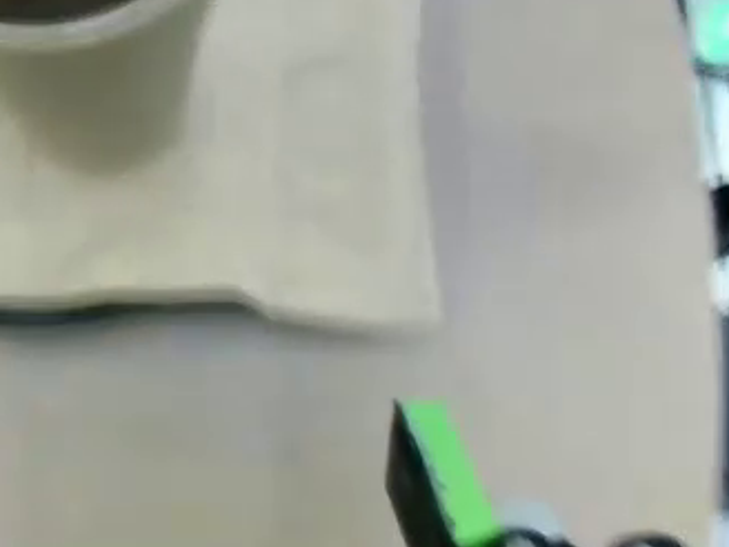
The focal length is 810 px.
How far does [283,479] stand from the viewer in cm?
31.1

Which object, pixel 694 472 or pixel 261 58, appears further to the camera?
pixel 694 472

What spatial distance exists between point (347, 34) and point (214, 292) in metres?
0.126

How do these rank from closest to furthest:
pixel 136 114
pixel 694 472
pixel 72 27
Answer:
pixel 72 27 → pixel 136 114 → pixel 694 472

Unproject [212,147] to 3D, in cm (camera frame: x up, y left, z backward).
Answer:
(5.0, 6.0, -31.3)

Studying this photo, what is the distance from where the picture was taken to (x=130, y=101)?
214 millimetres

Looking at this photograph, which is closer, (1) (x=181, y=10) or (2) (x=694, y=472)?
(1) (x=181, y=10)

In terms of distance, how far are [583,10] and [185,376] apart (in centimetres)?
25.4

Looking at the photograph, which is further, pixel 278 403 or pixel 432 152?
pixel 432 152

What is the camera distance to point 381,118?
12.71 inches

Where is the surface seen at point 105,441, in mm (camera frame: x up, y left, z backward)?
(-66, 98, -296)

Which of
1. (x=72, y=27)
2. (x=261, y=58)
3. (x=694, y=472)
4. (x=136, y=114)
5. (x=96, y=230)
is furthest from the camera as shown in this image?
(x=694, y=472)

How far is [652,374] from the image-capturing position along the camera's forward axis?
35.4cm

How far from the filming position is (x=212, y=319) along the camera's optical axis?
0.312 m

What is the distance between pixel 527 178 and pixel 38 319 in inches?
8.48

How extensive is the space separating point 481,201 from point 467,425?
95 millimetres

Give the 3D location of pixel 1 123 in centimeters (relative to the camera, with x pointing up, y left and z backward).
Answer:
(5.9, 14.4, -29.4)

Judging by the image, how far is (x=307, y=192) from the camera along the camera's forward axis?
1.029 feet

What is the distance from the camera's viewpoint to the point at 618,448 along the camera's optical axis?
346 millimetres

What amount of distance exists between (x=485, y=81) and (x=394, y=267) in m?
0.106

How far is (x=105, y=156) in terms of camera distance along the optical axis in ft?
0.923

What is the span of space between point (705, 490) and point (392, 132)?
223 millimetres

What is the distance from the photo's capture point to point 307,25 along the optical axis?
32.9cm
